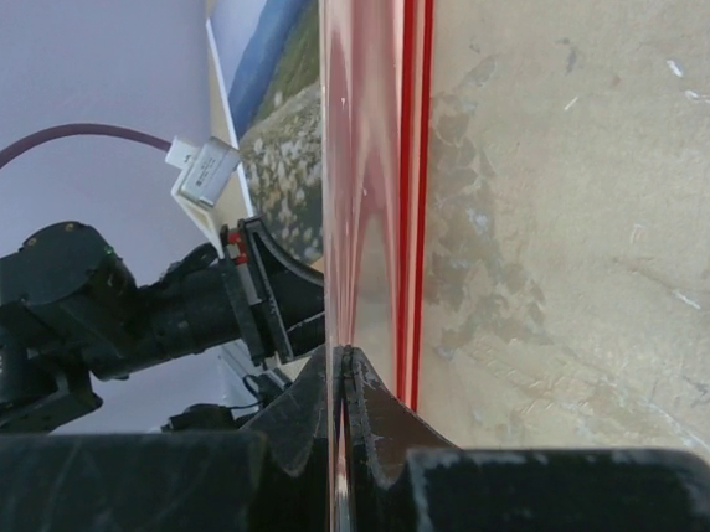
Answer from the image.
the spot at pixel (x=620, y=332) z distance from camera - 27 cm
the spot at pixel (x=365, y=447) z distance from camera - 8 cm
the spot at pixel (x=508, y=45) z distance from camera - 30 cm
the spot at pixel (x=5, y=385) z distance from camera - 33 cm
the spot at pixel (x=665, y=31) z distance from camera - 23 cm
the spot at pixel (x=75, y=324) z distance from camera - 31 cm
